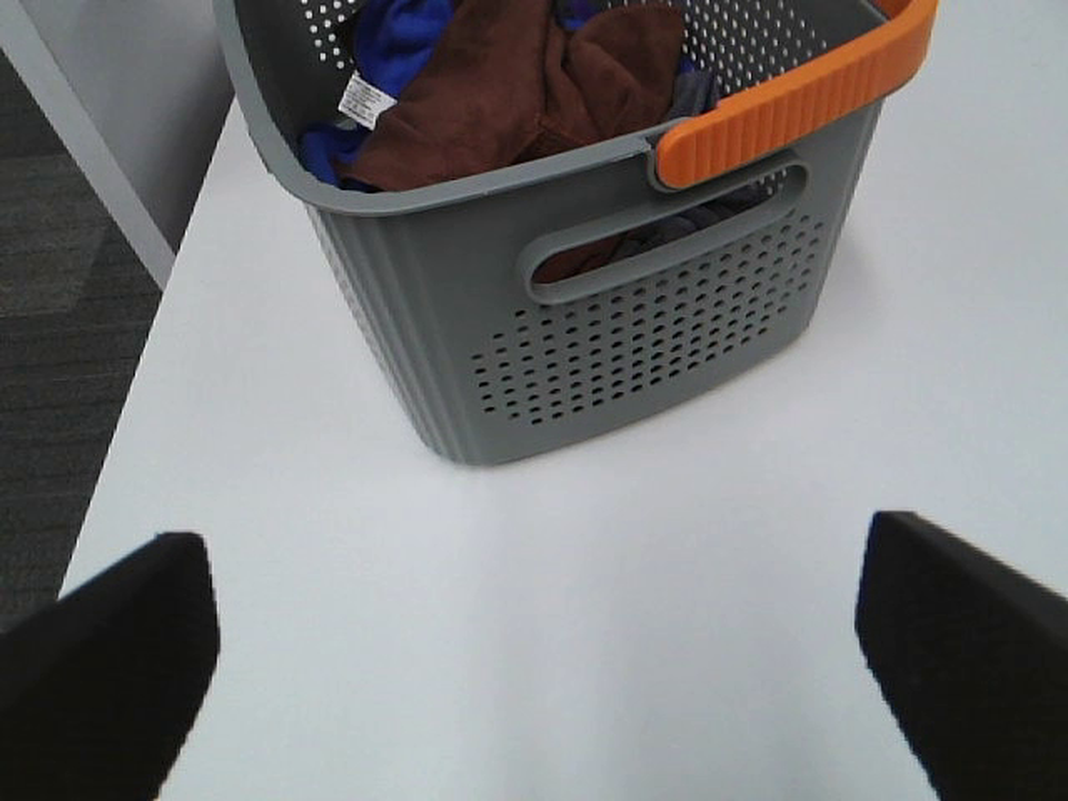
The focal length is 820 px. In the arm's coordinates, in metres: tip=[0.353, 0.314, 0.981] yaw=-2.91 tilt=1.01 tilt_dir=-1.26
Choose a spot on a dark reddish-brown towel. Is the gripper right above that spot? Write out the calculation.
Dark reddish-brown towel: pixel (518, 82)
Spot straight below the gripper: below the picture
Error right in the picture ~ -0.024 m
Error up in the picture ~ 0.373 m
Picture right, in the arm's axes = (cos(yaw), sin(yaw)) = (cos(-2.91), sin(-2.91)) = (-0.973, -0.230)
Picture up, in the arm's axes = (-sin(yaw), cos(yaw)) = (0.230, -0.973)
Move = error right * picture right + error up * picture up = -0.024 * (-0.973, -0.230) + 0.373 * (0.230, -0.973) = (0.109, -0.357) m
Target = tip + move = (0.353, 0.314) + (0.109, -0.357) = (0.462, -0.043) m
Distance to move = sqrt(0.109**2 + (-0.357)**2) = 0.373 m
Lined up (within 0.02 m)? 0.373 >= 0.02, so no
